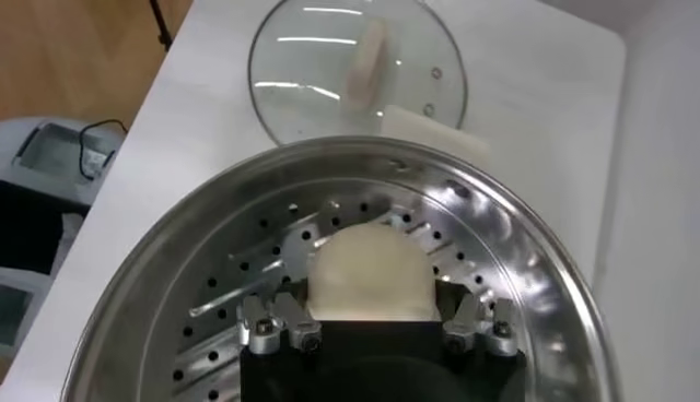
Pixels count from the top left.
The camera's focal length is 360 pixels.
(1) 0.8m: is the point at 269,145 farther than that from the camera?
Solution: No.
(2) Depth to the basket at pixel 198,284, please. Use m.
Solution: 0.249m, roughly.
(3) How distant is the pale dome at pixel 366,273 from the basket at pixel 198,284, in m?
Solution: About 0.120m.
(4) Say the depth of the pale dome at pixel 366,273. Use m.
Solution: Looks like 0.224m.
(5) between the point at 536,321 and the point at 92,262 which is further from camera
Solution: The point at 92,262, by depth.
